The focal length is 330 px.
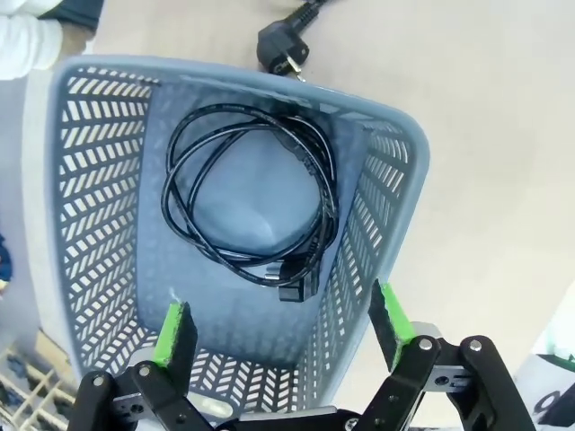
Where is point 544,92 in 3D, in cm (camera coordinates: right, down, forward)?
(24.6, -12.3, 22.6)

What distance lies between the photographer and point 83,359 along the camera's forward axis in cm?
24.7

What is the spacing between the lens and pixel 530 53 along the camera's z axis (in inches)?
8.48

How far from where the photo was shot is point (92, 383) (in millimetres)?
81

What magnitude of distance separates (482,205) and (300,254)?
0.180 meters

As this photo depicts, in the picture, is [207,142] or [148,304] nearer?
[207,142]

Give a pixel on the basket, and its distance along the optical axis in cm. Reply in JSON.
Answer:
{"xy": [90, 206], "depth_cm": 22.6}

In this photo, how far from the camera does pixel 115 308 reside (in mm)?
302

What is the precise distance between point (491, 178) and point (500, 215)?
4.0 centimetres

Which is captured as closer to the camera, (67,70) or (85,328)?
(67,70)

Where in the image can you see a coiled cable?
(296, 285)

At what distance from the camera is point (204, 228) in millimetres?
308

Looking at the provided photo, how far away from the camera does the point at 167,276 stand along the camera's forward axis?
1.090 ft

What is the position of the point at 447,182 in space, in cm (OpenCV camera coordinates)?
(14.4, -3.4, 27.0)

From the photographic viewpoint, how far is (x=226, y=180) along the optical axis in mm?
290

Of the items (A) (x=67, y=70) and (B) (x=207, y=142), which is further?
(B) (x=207, y=142)

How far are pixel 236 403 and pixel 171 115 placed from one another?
291 mm

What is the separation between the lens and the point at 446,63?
0.768 feet

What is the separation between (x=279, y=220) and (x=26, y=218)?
1.855 metres
